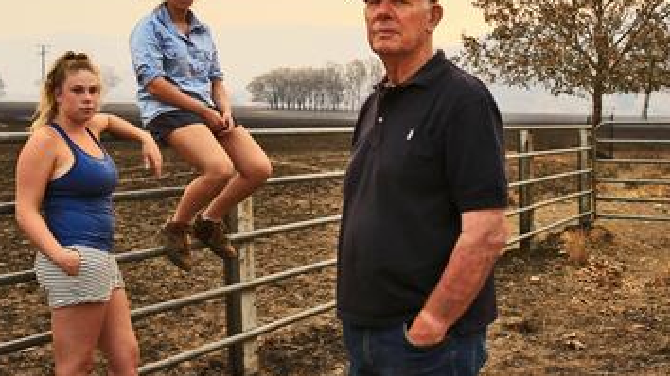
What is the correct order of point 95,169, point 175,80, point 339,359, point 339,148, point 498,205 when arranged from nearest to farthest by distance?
point 498,205 < point 95,169 < point 175,80 < point 339,359 < point 339,148

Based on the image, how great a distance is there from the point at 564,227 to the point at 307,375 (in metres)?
7.06

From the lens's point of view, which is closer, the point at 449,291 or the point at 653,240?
the point at 449,291

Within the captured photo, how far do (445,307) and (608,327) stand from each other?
475 centimetres

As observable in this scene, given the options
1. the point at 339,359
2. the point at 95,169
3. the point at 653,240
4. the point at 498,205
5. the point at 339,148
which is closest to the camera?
the point at 498,205

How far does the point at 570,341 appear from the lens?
6.06 meters

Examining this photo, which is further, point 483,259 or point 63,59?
point 63,59

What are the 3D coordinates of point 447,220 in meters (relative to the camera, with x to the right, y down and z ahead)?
(0.31, 0.09, 2.25)

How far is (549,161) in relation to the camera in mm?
25728

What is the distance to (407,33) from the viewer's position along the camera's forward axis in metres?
2.32

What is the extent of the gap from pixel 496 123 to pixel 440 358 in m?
0.64

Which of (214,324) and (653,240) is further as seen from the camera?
(653,240)

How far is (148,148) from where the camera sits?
149 inches

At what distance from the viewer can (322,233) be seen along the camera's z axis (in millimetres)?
11462

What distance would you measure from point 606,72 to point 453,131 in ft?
75.3

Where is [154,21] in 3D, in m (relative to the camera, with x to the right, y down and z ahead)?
(-0.89, -0.82, 4.07)

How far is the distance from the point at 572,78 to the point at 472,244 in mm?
22995

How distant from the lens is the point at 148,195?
14.6ft

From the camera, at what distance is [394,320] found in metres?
2.27

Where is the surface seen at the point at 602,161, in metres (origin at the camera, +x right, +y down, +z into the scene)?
(3.65, -0.36, 11.18)

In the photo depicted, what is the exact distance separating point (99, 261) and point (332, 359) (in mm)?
2628

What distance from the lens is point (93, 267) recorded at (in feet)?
10.9

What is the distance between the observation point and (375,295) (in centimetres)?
230
